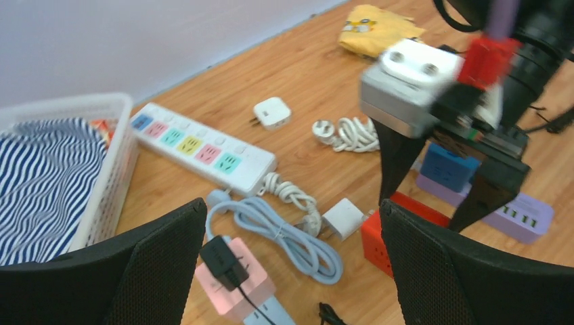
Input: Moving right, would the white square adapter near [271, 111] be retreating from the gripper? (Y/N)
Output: N
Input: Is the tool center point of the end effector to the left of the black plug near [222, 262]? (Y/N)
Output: N
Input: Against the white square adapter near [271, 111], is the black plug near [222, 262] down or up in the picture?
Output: down
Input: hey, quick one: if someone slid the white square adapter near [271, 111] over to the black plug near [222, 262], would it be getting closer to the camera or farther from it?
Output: closer
